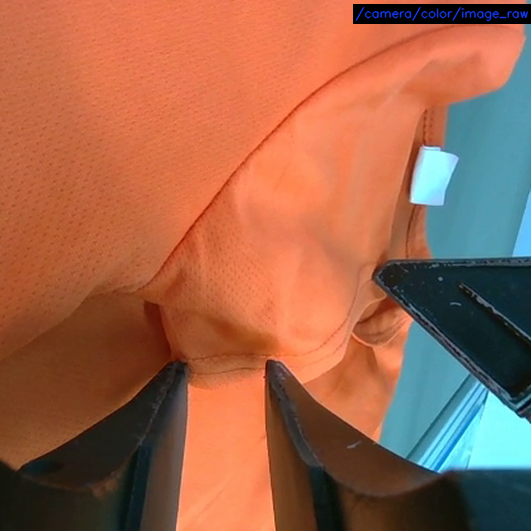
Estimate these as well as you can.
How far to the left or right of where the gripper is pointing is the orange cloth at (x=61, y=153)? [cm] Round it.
3 centimetres to the left

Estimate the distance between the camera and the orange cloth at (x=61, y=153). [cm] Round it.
10 centimetres

